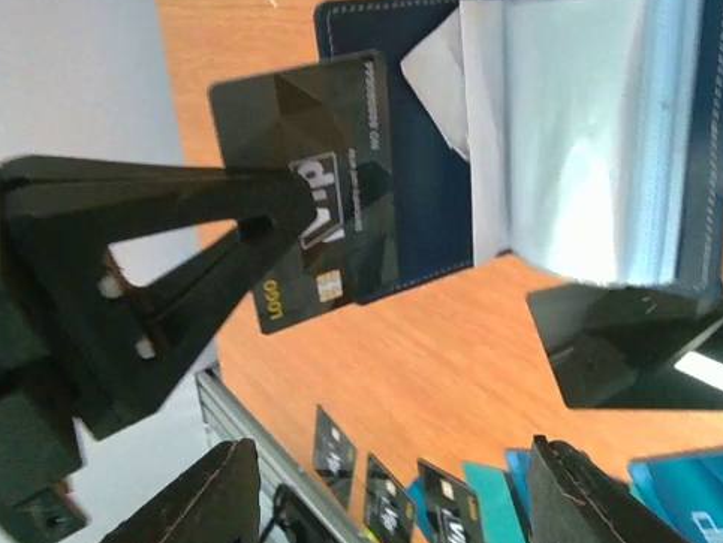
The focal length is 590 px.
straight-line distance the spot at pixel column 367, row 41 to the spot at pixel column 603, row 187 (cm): 8.8
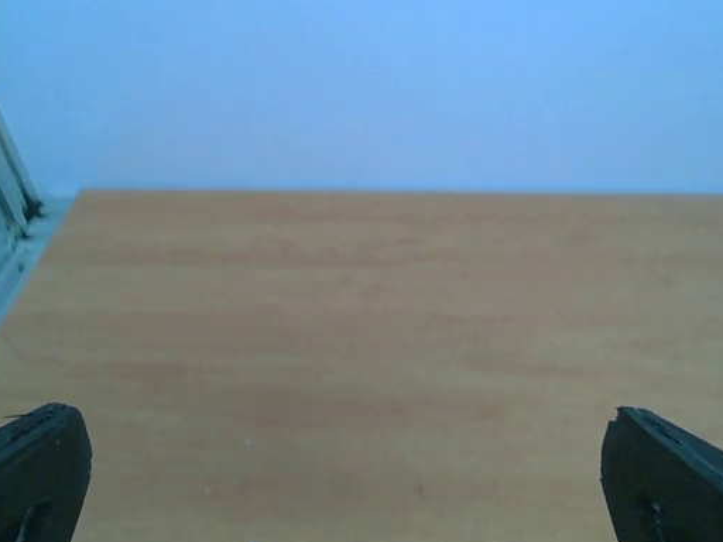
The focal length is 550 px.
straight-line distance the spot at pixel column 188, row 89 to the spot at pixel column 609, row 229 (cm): 37.0
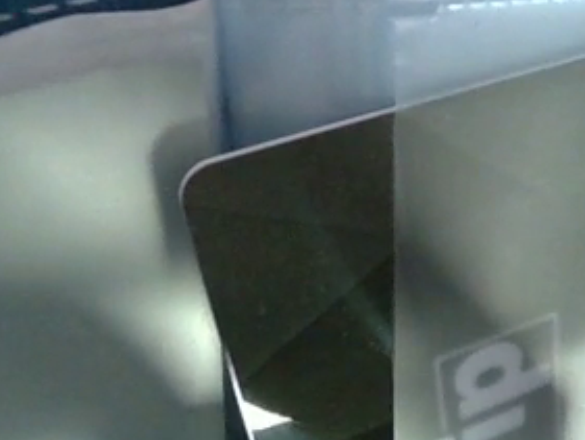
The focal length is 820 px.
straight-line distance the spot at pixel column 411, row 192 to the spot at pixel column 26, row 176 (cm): 3.3
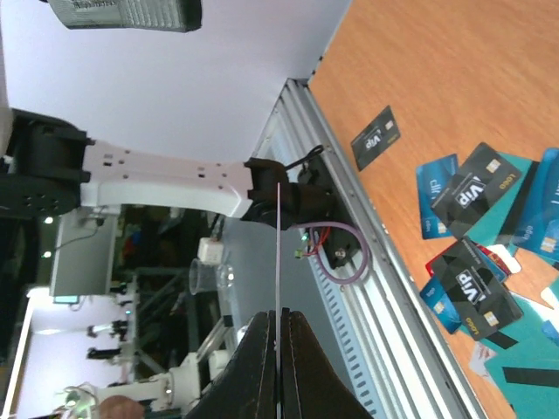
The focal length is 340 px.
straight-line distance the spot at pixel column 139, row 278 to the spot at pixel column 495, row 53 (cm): 366.0
